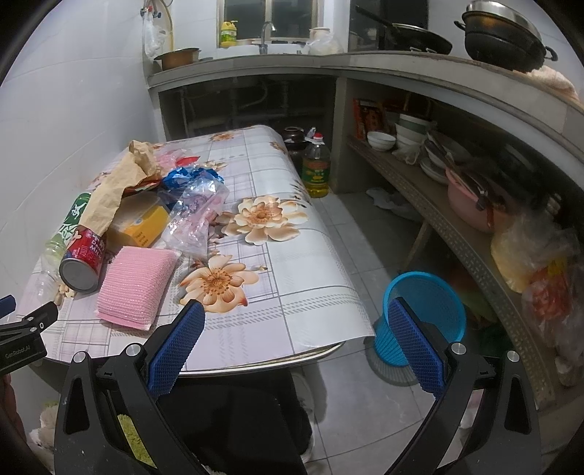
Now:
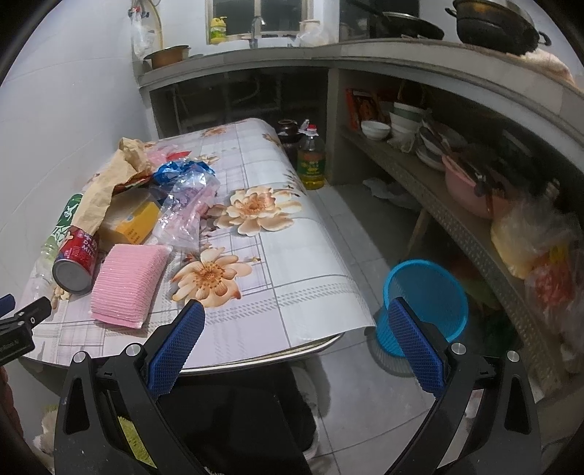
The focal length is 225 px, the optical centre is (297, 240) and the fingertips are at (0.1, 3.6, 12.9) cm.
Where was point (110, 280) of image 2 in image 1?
[118, 282]
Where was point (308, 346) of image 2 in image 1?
[311, 353]
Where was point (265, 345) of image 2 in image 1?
[269, 351]
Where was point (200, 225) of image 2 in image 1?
[208, 232]
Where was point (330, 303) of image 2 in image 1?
[332, 312]
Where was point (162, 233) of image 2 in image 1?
[170, 237]
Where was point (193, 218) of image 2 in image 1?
[202, 224]
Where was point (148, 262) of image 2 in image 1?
[156, 266]
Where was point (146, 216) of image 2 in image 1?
[155, 220]
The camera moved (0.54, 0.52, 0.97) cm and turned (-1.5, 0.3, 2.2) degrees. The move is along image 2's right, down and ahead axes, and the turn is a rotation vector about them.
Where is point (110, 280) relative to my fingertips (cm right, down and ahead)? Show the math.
Same point in image 1: (118, 282)
Lens distortion: too large to triangulate
Depth by eye ≈ 16.8 cm
Right of the camera ≈ -19.2 cm
Down from the camera ≈ 4.1 cm
Offset = (right, down, depth) - fingertips = (-19.2, 4.1, 16.8) - (0.1, 3.6, 12.9) = (-19.3, 0.5, 3.9) cm
Between the fingers? no
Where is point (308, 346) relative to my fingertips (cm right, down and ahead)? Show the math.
Same point in image 1: (311, 353)
Lens distortion: small
Without the rotation = (311, 353) rotated by (1.5, -0.3, -2.2) degrees = (314, 345)
Parallax in x = 314 - 308 = 6 px, too small to triangulate
Depth by eye ≈ 17.1 cm
Right of the camera ≈ 0.9 cm
Down from the camera ≈ 8.8 cm
Offset = (right, down, depth) - fingertips = (0.9, 8.8, 17.1) - (0.1, 3.6, 12.9) = (0.8, 5.2, 4.2) cm
Between the fingers? no
